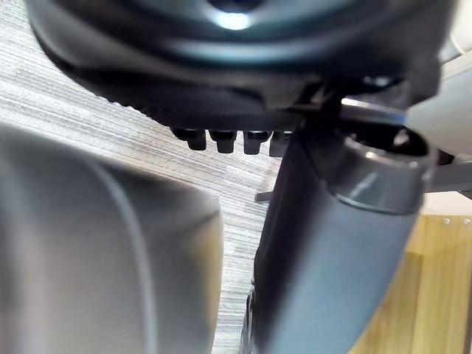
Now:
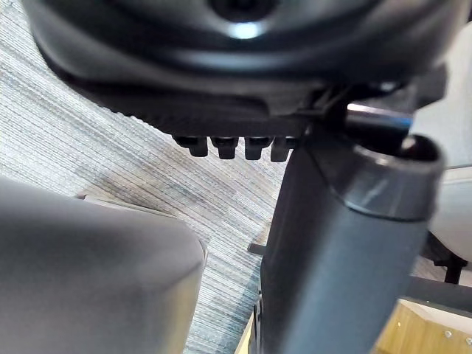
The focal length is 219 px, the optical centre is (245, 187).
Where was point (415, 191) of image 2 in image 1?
on the gripper
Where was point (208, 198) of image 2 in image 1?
[206, 162]
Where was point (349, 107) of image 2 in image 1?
moved
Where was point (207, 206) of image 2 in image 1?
[207, 170]
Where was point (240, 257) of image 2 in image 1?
[249, 208]
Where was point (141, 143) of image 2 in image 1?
[127, 125]
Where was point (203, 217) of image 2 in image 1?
[206, 181]
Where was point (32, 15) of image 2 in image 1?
on the gripper
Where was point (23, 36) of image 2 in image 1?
out of view
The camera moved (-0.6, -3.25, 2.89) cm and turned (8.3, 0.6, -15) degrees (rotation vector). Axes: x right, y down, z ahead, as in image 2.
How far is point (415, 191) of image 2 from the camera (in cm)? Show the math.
Match in image 1: it moves with the camera, so can't triangulate
Depth by eye ≈ 4.0 cm
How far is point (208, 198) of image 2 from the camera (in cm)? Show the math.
Match in image 1: (206, 162)
Lens distortion: small
Corrected for the turn = (206, 162) rotated by (-8.3, -0.6, 15) degrees = (208, 184)
Shift in y = 184 - 198 = -14 px
Pixels from centre = 184 - 187 = -3 px
Depth = (focal length · move down - pixels from centre · move ahead) / shift = (219 · (-3.25) - (-3) · 2.89) / (-14) = (-711.75 - (-8.67)) / (-14) = -703.08 / (-14) = 50.2 cm
